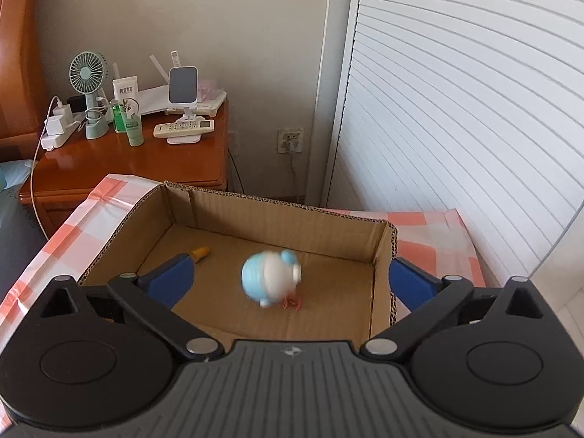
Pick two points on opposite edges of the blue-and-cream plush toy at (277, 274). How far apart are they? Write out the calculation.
Real size: about 5.5 cm
Edge pixels: (242, 286), (300, 268)
Size in the image = sqrt((300 - 242)^2 + (286 - 268)^2) = 61 px
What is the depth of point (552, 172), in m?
0.235
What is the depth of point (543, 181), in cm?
24.9
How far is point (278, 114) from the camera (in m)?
0.935
